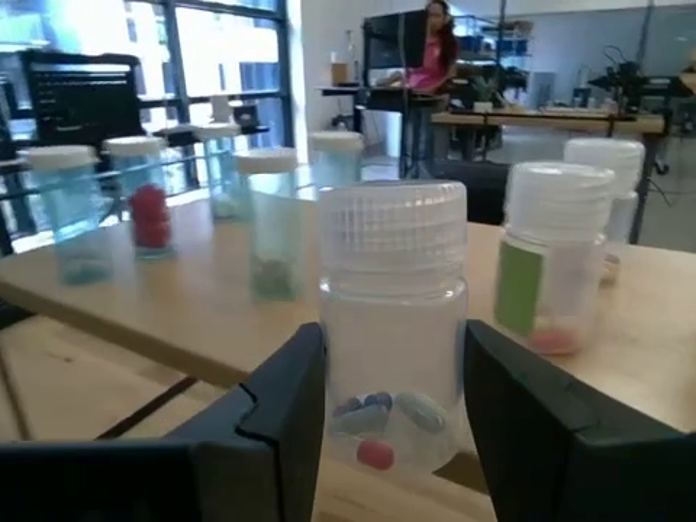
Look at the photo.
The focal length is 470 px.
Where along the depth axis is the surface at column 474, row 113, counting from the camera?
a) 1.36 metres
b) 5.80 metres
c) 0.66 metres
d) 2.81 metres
d)
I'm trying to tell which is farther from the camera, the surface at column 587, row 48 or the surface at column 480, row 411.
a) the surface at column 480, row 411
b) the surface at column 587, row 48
b)
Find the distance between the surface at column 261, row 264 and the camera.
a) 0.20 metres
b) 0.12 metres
a)
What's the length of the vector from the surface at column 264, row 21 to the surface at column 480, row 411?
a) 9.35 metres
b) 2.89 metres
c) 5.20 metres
c)
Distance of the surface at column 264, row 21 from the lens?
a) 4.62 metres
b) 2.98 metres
a)
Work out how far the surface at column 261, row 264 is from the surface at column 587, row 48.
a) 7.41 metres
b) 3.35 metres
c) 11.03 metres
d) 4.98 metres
d)
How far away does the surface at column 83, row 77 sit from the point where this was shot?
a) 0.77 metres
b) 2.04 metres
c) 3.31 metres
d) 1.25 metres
b)
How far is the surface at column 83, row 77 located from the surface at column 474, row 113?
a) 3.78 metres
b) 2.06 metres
b)
